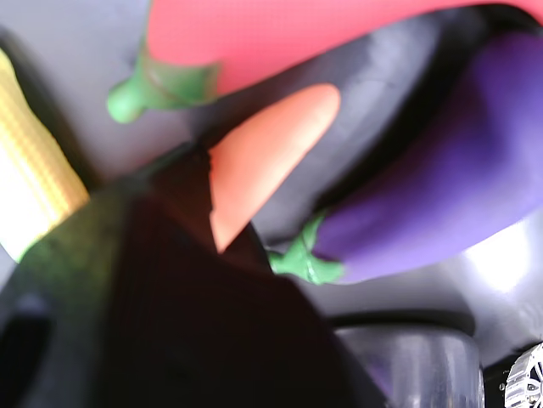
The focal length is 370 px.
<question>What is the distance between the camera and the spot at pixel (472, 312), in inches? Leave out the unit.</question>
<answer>8.2</answer>
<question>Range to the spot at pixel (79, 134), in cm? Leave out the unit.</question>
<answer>12.3</answer>
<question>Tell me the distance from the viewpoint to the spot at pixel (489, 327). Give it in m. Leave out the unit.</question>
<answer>0.231</answer>
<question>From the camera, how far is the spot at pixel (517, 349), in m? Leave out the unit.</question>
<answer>0.278</answer>
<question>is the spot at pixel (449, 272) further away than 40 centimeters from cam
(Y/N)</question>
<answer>N.</answer>
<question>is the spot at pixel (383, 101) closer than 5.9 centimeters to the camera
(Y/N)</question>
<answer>N.</answer>
